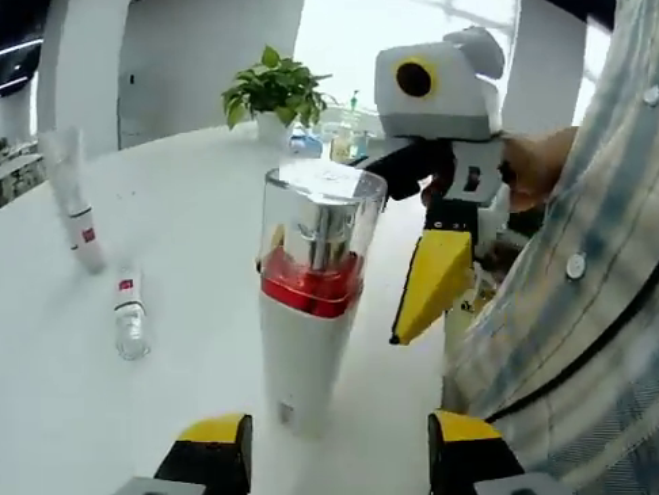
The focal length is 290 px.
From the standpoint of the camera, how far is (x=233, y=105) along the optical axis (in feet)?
3.054

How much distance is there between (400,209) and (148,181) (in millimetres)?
568

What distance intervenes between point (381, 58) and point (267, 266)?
14.2 centimetres

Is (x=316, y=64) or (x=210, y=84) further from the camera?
(x=210, y=84)

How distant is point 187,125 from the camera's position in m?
2.518

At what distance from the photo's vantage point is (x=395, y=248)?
419mm

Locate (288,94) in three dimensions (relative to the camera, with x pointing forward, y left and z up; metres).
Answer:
(0.901, 0.145, 0.544)

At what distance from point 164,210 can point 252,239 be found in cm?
19.2

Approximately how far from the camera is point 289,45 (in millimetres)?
2028

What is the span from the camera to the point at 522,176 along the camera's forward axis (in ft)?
0.560

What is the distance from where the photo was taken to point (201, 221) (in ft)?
1.343

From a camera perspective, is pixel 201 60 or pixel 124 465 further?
pixel 201 60

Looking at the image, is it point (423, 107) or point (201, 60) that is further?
point (201, 60)

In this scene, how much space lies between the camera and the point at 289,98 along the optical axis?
0.901 meters

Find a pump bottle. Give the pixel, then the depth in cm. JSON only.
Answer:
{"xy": [315, 296], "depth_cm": 10.9}

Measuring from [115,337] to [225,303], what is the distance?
116 mm

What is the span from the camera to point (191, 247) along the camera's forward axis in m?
0.344

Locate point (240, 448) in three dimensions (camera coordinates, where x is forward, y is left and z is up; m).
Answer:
(0.072, 0.029, -0.063)

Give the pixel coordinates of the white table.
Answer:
(10, 391)
